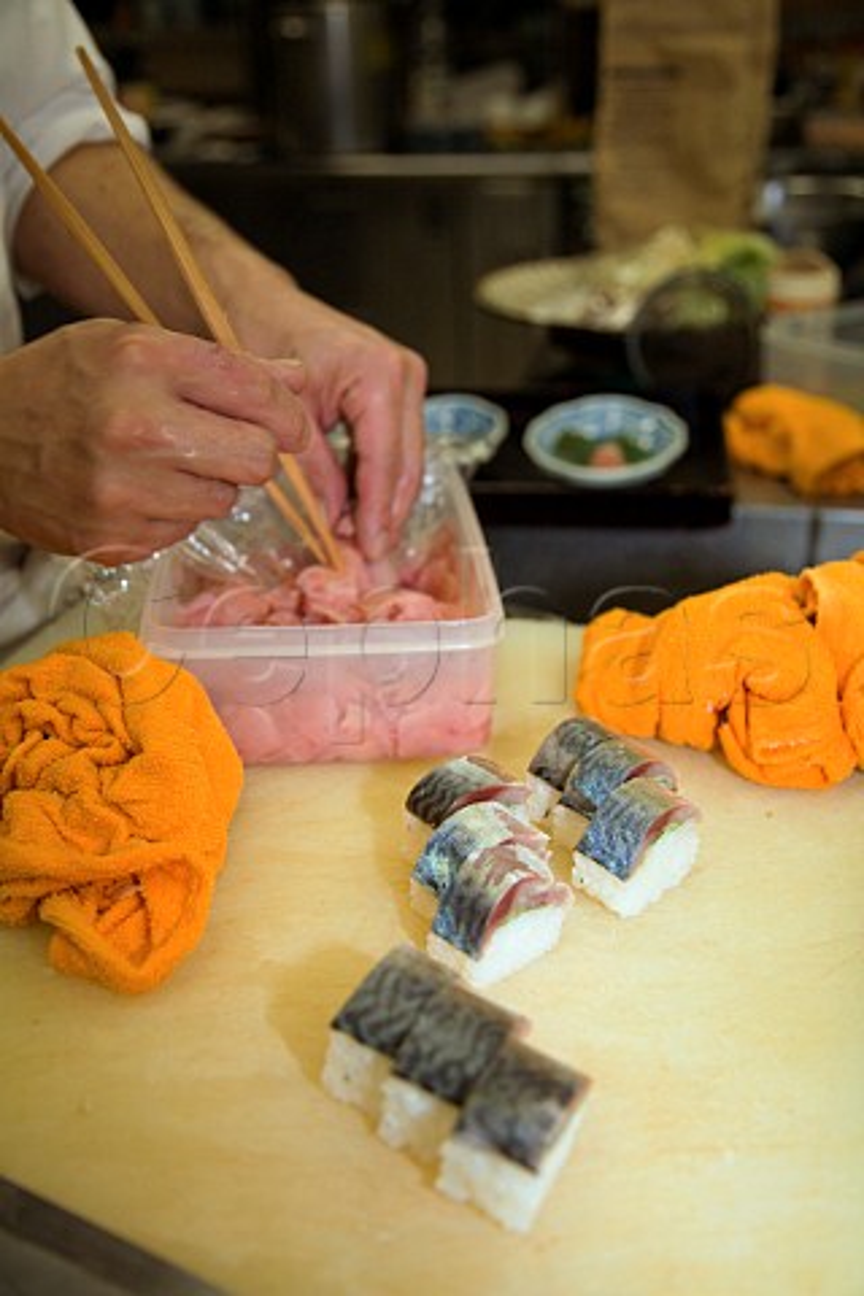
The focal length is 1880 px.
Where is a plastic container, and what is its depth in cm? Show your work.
Position in the image: (352, 662)
Endpoints: (209, 689), (500, 627)
Size in pixels = √((500 − 209)² + (689 − 627)²) = 298 px
Actual size ≈ 12.7 cm
Depth = focal length × actual size / size in pixels = 1880 × 12.7 / 298 = 80.1 cm
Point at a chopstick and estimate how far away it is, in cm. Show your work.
Position in the image: (201, 284)
Endpoints: (82, 47), (336, 565)
Size in pixels = √((336 − 82)² + (565 − 47)²) = 577 px
Actual size ≈ 24.4 cm
Depth = focal length × actual size / size in pixels = 1880 × 24.4 / 577 = 79.5 cm
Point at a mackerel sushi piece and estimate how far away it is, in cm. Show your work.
Position in the image: (514, 1135)
Endpoints: (481, 1208), (546, 1057)
Size in pixels = √((546 − 481)² + (1208 − 1057)²) = 164 px
Actual size ≈ 5.4 cm
Depth = focal length × actual size / size in pixels = 1880 × 5.4 / 164 = 61.9 cm
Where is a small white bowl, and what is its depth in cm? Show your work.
Position in the image: (606, 441)
Endpoints: (525, 441), (687, 438)
Size in pixels = √((687 − 525)² + (441 − 438)²) = 162 px
Actual size ≈ 9.7 cm
Depth = focal length × actual size / size in pixels = 1880 × 9.7 / 162 = 112.6 cm
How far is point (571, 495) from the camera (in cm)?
108.0
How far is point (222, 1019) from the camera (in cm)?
69.7
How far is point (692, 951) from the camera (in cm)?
71.7
